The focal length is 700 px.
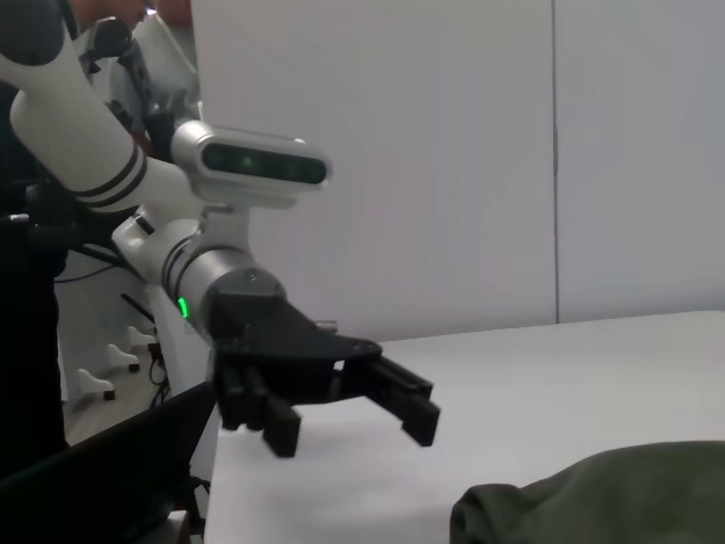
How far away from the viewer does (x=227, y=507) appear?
1.451ft

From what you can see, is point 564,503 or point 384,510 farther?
point 384,510

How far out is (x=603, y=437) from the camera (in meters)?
0.505

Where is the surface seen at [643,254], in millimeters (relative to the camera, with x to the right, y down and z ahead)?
(343, -21, 862)

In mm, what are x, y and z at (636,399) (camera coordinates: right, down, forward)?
(224, 105, 578)

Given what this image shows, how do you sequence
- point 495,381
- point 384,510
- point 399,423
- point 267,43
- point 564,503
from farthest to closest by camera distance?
point 267,43, point 495,381, point 399,423, point 384,510, point 564,503

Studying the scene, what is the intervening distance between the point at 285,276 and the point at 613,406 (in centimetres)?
39.7

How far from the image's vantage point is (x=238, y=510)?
0.438m

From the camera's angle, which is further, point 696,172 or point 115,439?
point 696,172

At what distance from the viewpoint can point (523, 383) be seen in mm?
636

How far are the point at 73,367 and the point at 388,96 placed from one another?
287.2 centimetres

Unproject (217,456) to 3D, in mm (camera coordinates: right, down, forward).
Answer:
(-107, 137, 523)

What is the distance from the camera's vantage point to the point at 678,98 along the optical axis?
2.734ft

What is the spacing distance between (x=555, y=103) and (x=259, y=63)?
0.341 metres

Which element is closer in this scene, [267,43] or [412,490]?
[412,490]

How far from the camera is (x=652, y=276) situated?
0.868 m

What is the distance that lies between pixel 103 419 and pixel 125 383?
0.470 m

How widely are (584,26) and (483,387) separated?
44.5cm

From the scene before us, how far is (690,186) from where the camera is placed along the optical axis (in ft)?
2.801

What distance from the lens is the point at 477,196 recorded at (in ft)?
2.715

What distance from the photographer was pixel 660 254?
865 millimetres

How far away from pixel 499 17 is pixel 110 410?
2722 millimetres

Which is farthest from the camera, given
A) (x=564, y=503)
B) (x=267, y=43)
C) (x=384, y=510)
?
(x=267, y=43)
